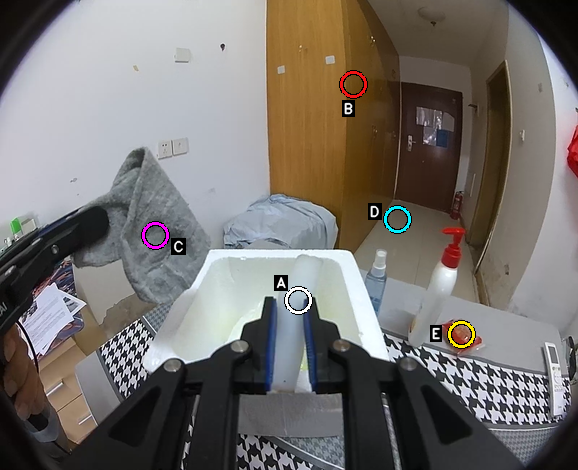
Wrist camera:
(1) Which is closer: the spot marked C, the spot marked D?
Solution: spot marked C
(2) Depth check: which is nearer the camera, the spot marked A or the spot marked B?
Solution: spot marked A
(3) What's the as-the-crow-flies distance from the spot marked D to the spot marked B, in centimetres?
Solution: 199.3
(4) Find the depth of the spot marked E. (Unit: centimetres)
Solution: 27.0
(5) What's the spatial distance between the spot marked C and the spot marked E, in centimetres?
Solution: 43.3
